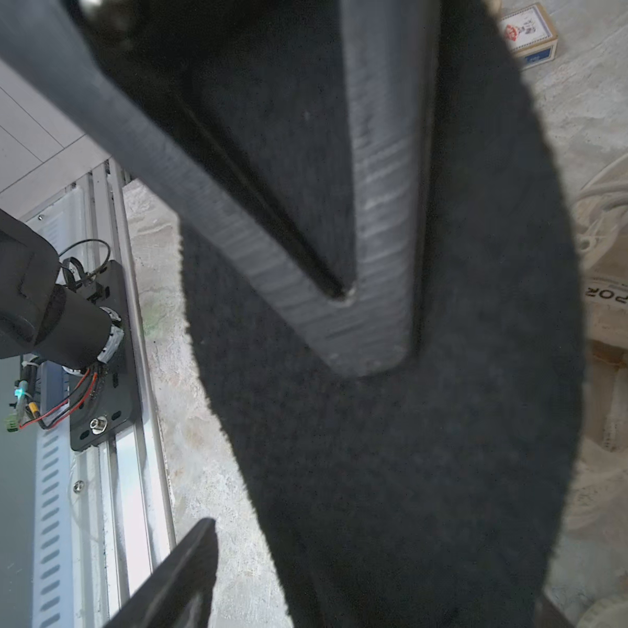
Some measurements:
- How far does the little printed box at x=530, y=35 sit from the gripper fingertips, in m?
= 0.439
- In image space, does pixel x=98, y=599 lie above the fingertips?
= no
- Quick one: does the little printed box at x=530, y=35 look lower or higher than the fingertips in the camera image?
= higher
